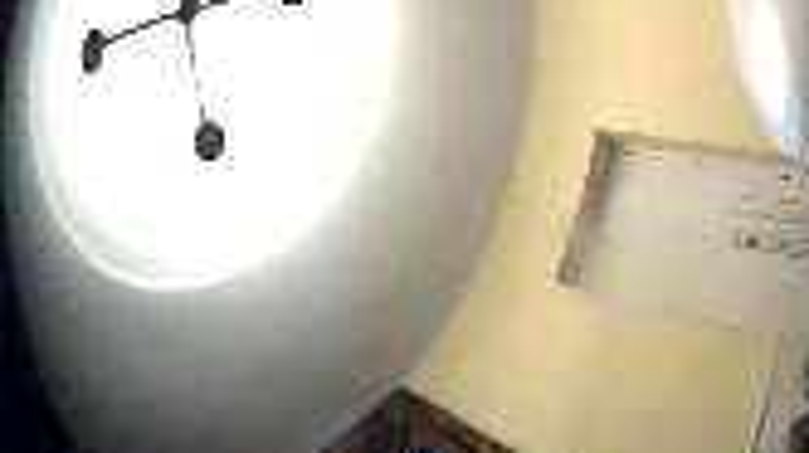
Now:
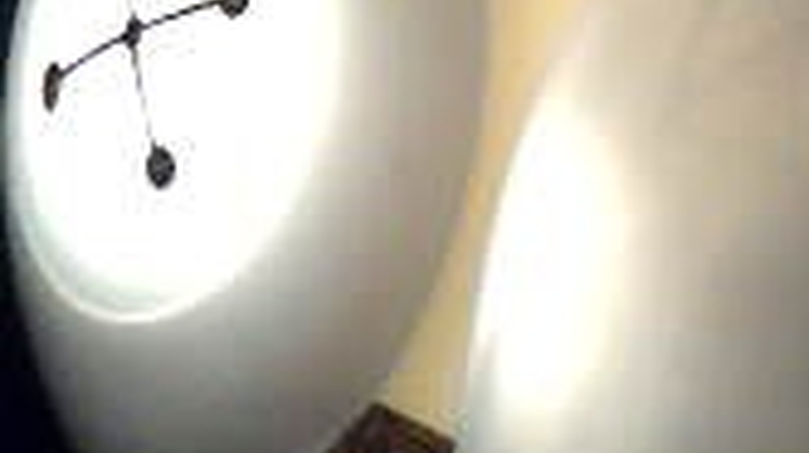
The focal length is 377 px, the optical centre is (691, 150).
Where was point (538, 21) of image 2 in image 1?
[582, 29]
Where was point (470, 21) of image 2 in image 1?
[516, 27]
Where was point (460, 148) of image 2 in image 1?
[502, 148]
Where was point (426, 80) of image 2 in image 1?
[472, 81]
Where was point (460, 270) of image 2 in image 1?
[496, 265]
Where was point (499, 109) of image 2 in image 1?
[541, 112]
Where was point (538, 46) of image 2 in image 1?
[581, 52]
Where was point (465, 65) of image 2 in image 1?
[510, 68]
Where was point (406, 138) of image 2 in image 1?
[451, 136]
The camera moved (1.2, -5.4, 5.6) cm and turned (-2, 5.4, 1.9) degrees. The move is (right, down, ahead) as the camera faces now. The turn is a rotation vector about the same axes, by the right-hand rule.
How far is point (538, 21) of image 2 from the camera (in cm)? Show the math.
In image 1: (582, 29)
Lens distortion: too large to triangulate
Depth ≈ 326.5 cm
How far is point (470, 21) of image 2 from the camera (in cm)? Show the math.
In image 1: (516, 27)
Lens distortion: too large to triangulate
Depth ≈ 305.7 cm
